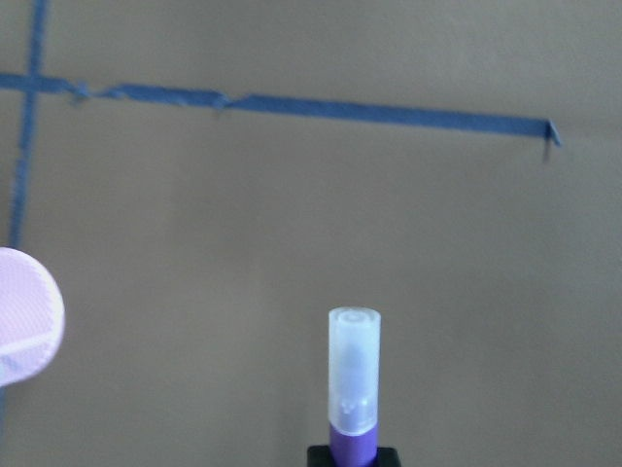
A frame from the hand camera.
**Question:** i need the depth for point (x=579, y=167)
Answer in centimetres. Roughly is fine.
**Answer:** 24 centimetres

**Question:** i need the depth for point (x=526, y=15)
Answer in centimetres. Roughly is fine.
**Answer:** 24 centimetres

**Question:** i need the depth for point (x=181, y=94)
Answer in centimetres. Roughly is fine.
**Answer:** 27 centimetres

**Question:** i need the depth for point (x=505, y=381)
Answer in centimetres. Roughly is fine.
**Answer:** 24 centimetres

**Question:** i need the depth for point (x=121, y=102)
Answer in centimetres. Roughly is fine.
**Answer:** 28 centimetres

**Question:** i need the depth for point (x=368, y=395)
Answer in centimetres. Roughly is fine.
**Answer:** 13 centimetres

